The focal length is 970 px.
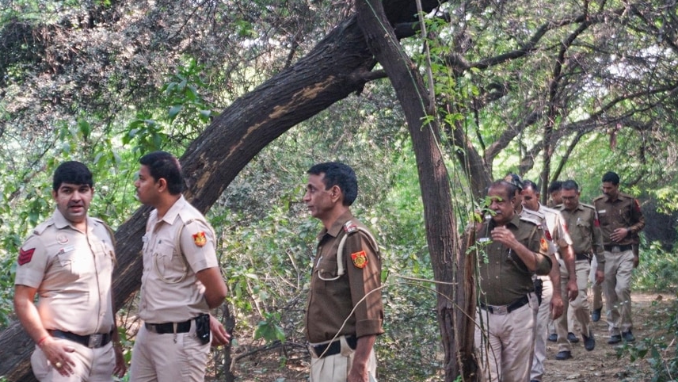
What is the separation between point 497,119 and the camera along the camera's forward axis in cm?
1505

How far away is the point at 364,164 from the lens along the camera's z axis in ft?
41.5

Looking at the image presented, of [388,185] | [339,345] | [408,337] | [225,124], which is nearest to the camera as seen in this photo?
[339,345]

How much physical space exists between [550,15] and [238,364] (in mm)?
5596

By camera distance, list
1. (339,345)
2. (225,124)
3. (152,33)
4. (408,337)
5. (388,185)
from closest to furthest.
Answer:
(339,345)
(225,124)
(408,337)
(152,33)
(388,185)

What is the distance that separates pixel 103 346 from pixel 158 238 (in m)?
0.66

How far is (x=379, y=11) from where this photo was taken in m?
5.58

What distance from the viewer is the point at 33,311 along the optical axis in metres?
4.86

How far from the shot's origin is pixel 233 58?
9.37m

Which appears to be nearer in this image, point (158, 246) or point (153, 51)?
point (158, 246)

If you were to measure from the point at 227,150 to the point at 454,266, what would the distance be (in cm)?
262

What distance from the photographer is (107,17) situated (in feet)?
39.9

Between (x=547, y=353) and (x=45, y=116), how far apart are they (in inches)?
266

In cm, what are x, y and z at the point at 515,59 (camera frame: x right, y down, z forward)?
(210, -157, 1155)

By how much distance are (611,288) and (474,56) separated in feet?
11.0

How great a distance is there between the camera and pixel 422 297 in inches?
350

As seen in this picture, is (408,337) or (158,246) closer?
(158,246)

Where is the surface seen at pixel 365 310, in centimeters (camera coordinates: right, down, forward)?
(12, 56, 453)

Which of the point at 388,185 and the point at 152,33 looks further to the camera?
the point at 388,185

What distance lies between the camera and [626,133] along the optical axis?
42.2 ft

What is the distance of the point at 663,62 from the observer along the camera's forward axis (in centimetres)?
842

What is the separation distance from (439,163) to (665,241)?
831 inches

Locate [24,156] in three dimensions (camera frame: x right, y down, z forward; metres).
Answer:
(-4.09, -0.44, 12.61)
